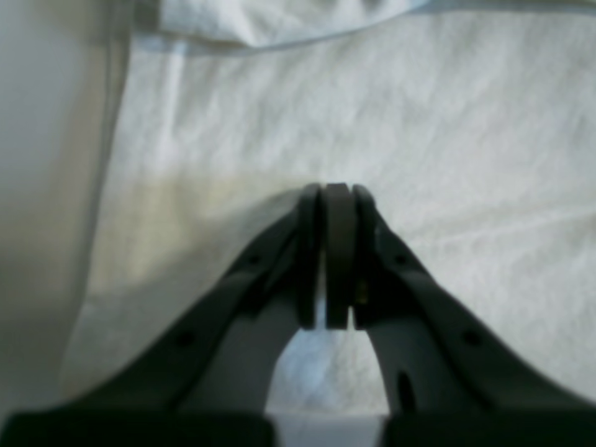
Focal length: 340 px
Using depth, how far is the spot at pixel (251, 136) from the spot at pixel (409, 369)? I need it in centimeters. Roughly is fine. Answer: 10
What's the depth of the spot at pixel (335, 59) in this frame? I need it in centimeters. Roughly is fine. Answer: 13
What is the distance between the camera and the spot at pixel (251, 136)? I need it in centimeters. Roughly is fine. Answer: 13
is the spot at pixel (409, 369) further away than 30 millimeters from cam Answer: Yes
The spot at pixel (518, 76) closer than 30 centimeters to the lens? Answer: Yes
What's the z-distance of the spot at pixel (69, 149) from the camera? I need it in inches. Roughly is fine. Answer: 5
